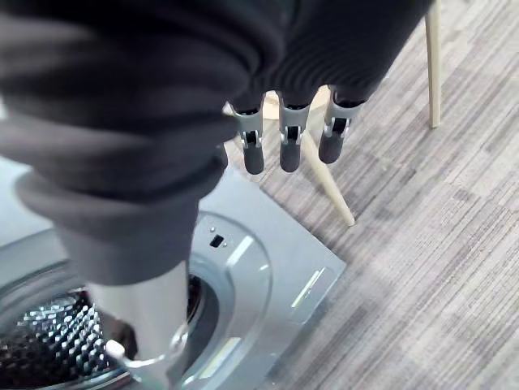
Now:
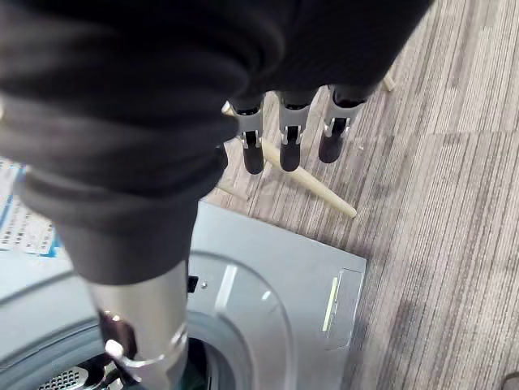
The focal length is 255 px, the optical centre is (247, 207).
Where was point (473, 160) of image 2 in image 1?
[471, 221]
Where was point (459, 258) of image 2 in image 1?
[420, 293]
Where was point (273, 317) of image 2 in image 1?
[261, 285]
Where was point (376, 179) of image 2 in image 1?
[384, 202]
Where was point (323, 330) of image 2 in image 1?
[292, 306]
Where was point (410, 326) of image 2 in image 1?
[359, 328]
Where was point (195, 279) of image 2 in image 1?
[221, 239]
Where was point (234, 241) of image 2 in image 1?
[259, 219]
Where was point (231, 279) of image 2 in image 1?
[245, 246]
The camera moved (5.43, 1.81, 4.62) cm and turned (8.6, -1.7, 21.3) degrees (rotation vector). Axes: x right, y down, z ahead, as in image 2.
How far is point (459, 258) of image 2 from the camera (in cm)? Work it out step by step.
Same point in image 1: (420, 293)
Lens distortion: small
Without the rotation = (420, 293) rotated by (-8.6, 1.7, -21.3) degrees = (467, 263)
Parallax in x = 467 − 459 = 8 px, too small to triangulate
Estimated depth ≈ 43.9 cm
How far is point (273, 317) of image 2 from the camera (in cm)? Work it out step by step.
Same point in image 1: (261, 285)
Lens distortion: small
Without the rotation = (261, 285) rotated by (-8.6, 1.7, -21.3) degrees = (306, 316)
Parallax in x = 306 − 273 = 33 px
Pixels from centre = 306 − 247 = 59 px
Depth = (focal length × move right − pixels from centre × move ahead) / parallax = (255 × 5.43 − 59 × 4.62) / 33 = (1384.65 − 272.58) / 33 = 1112.07 / 33 = 33.7 cm
